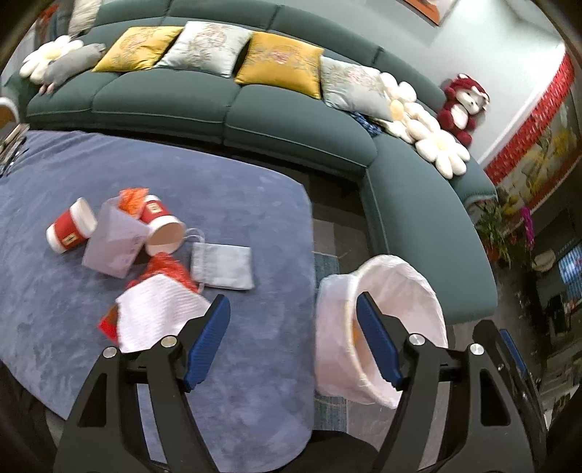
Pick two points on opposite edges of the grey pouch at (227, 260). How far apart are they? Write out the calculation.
Actual span ~ 9.8 cm
Edges: (190, 257), (251, 262)
Span in the image = sqrt((251 - 190)**2 + (262 - 257)**2) = 61 px
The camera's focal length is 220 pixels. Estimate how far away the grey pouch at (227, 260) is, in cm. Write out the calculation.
Depth = focal length * actual span / span in the image = 220 * 9.8 / 61 = 35.3 cm
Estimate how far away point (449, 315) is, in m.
0.60
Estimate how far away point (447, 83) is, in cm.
121.1
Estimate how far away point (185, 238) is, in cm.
34.5
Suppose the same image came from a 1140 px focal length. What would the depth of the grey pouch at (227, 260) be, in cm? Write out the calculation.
Depth = focal length * actual span / span in the image = 1140 * 9.8 / 61 = 183.1 cm
